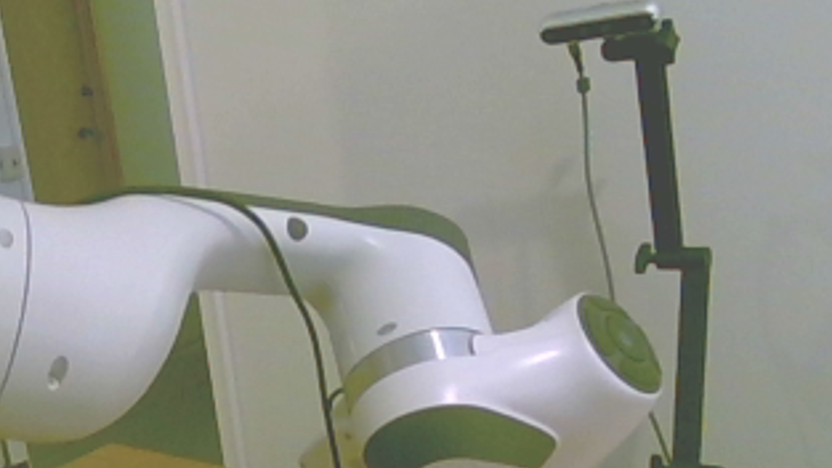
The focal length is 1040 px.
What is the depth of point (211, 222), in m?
0.537
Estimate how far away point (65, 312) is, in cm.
43.1
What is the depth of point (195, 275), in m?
0.510
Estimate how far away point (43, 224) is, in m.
0.445
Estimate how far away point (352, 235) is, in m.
0.605
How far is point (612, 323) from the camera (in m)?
0.583
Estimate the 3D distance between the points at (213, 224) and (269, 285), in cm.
8.0
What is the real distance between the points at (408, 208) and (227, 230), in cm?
13.1
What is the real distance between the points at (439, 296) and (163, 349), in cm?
18.9
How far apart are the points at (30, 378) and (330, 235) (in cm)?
22.7
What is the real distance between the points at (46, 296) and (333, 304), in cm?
23.2
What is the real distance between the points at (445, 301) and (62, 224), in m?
0.234
